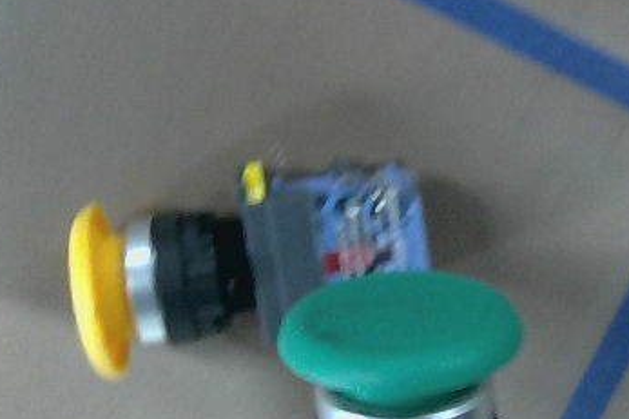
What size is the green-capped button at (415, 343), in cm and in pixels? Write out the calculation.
Actual size ≈ 4.0 cm
Edge pixels: (280, 343), (519, 343)
Apparent size = 519 − 280 = 239 px
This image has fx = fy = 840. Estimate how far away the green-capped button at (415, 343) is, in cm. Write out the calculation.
Depth = focal length × actual size / apparent size = 840 × 4.0 / 239 = 14.1 cm
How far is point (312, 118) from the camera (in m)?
0.206
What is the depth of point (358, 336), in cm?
13.9
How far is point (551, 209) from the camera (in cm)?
21.3
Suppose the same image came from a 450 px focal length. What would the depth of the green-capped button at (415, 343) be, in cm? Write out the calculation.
Depth = focal length × actual size / apparent size = 450 × 4.0 / 239 = 7.5 cm
